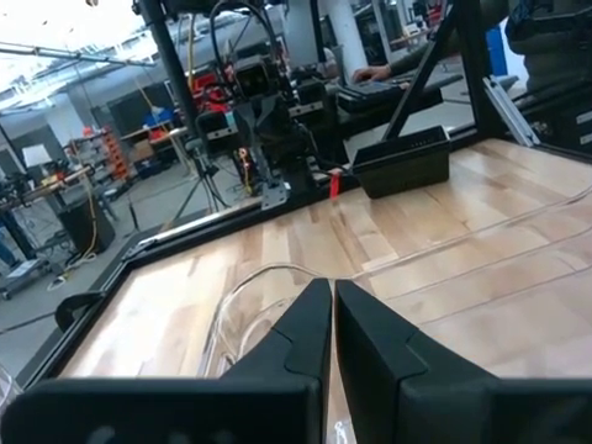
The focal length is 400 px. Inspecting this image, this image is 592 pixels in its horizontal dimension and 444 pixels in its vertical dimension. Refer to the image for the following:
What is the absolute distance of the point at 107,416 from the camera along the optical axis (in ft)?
0.115

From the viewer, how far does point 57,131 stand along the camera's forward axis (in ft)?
12.635

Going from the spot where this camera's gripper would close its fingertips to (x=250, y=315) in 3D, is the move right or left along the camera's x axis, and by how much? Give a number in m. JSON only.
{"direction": "left", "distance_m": 0.053}

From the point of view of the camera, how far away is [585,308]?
259 mm

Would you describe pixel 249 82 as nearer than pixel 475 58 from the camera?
Yes

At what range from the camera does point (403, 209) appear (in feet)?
1.485

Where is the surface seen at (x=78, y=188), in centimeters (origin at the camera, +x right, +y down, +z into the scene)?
(-205.6, -31.9, 375.1)

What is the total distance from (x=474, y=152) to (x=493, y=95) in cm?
20.0

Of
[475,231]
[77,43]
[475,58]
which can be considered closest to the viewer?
[475,231]

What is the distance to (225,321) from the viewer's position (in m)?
0.389

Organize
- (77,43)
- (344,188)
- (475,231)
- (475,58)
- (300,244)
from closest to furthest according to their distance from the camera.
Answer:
(475,231), (300,244), (344,188), (475,58), (77,43)

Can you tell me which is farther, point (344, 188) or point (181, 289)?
point (344, 188)

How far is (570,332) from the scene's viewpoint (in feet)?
0.814

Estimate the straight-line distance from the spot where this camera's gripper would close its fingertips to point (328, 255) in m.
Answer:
0.318

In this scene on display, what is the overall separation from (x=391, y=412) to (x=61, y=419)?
4.5cm

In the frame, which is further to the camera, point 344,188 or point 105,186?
point 105,186

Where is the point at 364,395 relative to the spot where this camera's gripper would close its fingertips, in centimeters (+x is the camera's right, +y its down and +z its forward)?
(0.3, 1.3, -3.4)

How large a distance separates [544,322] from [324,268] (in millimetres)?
199

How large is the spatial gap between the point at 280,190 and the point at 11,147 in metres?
4.009

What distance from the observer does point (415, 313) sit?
310 mm

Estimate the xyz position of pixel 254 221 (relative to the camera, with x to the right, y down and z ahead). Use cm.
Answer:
(-6.0, -0.1, 58.2)

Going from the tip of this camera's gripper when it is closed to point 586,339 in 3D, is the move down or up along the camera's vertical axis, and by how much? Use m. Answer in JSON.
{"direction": "down", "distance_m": 0.052}

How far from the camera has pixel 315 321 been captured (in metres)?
0.077

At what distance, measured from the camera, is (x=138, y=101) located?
4033 millimetres

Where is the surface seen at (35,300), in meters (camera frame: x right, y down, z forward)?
(-1.832, 0.550, 2.772)

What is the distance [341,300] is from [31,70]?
4629mm

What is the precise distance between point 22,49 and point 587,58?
4370mm
